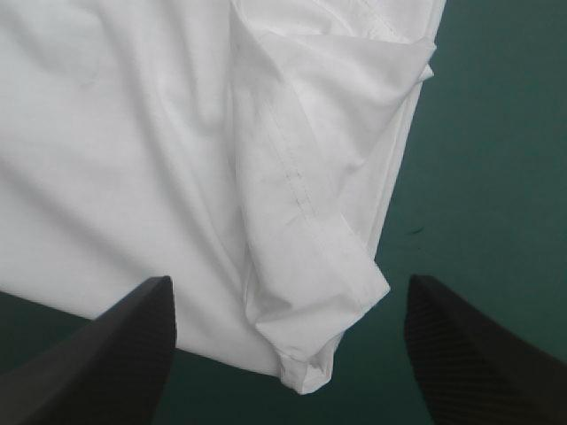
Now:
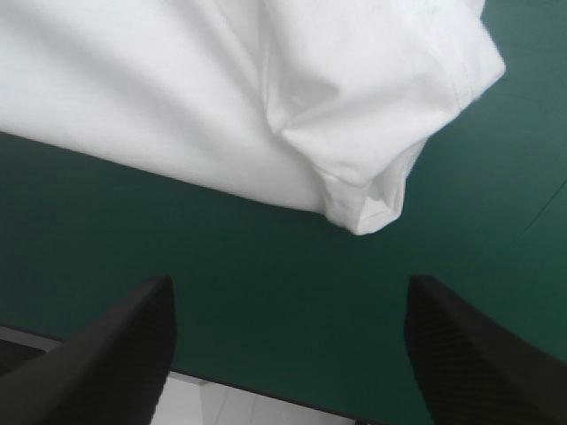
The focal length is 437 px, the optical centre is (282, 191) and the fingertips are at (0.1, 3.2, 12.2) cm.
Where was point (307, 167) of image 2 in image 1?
[270, 347]
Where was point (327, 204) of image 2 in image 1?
[281, 372]
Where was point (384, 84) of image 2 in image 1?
[318, 300]
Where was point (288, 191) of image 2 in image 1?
[255, 361]
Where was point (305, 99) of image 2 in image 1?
[270, 305]
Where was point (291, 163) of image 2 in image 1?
[259, 343]
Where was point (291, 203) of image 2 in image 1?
[257, 369]
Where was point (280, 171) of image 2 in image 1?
[251, 347]
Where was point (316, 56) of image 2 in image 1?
[278, 285]
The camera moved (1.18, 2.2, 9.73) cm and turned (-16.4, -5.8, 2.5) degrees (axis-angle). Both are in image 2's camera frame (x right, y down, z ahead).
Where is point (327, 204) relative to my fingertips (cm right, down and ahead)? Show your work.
Match in image 1: (281, 372)
Lens distortion: small
With the camera's turn undone = (281, 372) rotated by (16.4, 5.8, -2.5) degrees = (329, 237)
Disparity in y = 237 − 204 = 33 px
Pixels from centre = 237 − 191 = 46 px
Depth = (focal length × move down − pixels from centre × move ahead) ÷ disparity = (437 × 2.2 − 46 × 9.73) ÷ 33 = (961.4 − 447.58) ÷ 33 = 513.82 ÷ 33 = 15.6 cm
Right of the camera = (x − centre x) × depth ÷ focal length = (327 − 282) × 15.6 ÷ 437 = 1.6 cm
Down from the camera = (y − centre y) × depth ÷ focal length = (204 − 191) × 15.6 ÷ 437 = 0.5 cm
From the fingertips = (right, down, depth) − fingertips = (1.6, 0.5, 15.6) − (0.1, 3.2, 12.2) = (1.5, -2.7, 3.4) cm
Would the fingertips close on that exact spot? no
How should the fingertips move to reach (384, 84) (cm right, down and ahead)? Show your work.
Match in image 1: (318, 300)
Lens distortion: small
With the camera's turn undone = (318, 300) rotated by (16.4, 5.8, -2.5) degrees = (364, 171)
Disparity in y = 171 − 84 = 87 px
Pixels from centre = 171 − 191 = -20 px
Depth = (focal length × move down − pixels from centre × move ahead) ÷ disparity = (437 × 2.2 − (-20) × 9.73) ÷ 87 = (961.4 − (-194.6)) ÷ 87 = 1156 ÷ 87 = 13.3 cm
Right of the camera = (x − centre x) × depth ÷ focal length = (384 − 282) × 13.3 ÷ 437 = 3.1 cm
Down from the camera = (y − centre y) × depth ÷ focal length = (84 − 191) × 13.3 ÷ 437 = -3.3 cm
From the fingertips = (right, down, depth) − fingertips = (3.1, -3.3, 13.3) − (0.1, 3.2, 12.2) = (3.0, -6.5, 1.1) cm
Would the fingertips close on that exact spot? no
